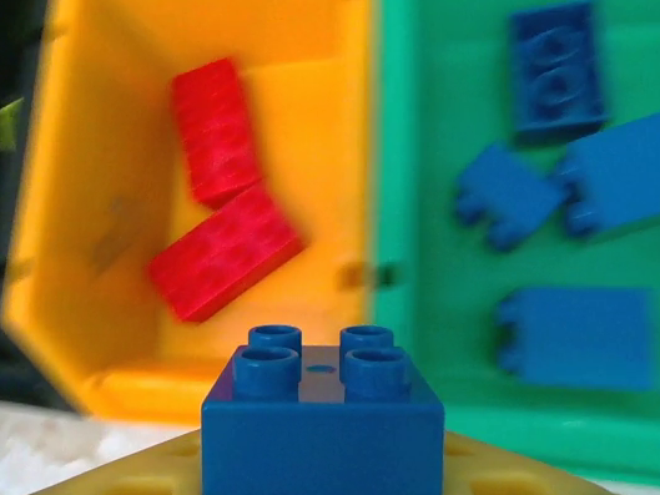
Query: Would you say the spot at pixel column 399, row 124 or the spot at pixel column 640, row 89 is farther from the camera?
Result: The spot at pixel column 640, row 89.
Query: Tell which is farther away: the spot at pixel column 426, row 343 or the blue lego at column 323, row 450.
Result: The spot at pixel column 426, row 343.
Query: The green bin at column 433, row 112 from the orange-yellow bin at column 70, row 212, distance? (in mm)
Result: Approx. 150 millimetres.
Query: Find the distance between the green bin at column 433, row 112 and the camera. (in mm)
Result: Approx. 213 millimetres.
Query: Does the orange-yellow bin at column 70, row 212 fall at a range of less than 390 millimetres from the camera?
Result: Yep.
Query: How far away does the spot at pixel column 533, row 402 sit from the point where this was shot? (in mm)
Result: Approx. 155 millimetres.
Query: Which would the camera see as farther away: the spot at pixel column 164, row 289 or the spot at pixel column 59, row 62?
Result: The spot at pixel column 164, row 289.
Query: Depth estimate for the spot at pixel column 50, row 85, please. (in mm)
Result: Approx. 172 millimetres.
